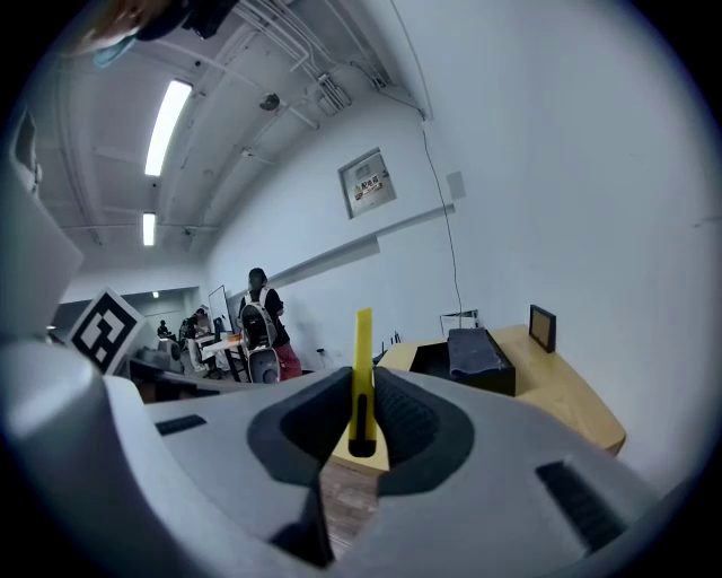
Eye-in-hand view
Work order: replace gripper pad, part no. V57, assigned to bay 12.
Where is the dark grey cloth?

The dark grey cloth is on the black box on the wooden table.

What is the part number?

V57

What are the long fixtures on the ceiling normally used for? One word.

Lighting

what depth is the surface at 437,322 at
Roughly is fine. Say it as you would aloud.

one hundred twenty-five centimetres

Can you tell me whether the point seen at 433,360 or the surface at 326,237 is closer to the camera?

the point seen at 433,360

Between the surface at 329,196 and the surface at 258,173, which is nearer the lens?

the surface at 329,196

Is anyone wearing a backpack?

Yes, one person is.

